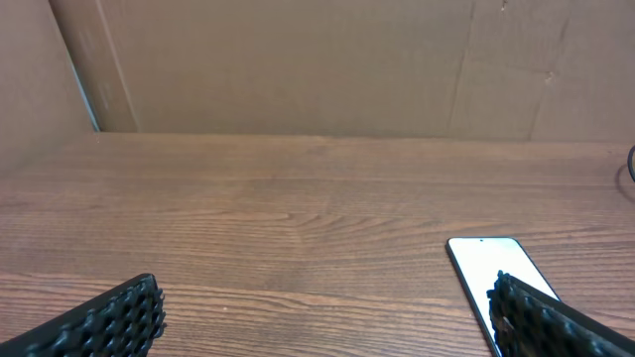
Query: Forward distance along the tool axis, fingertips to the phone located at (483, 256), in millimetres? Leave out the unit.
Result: 188
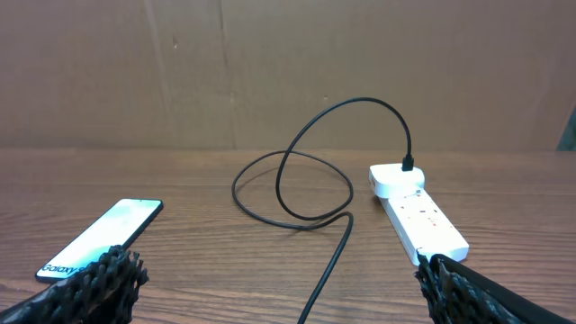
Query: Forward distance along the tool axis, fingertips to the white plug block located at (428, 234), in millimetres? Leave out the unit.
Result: 200
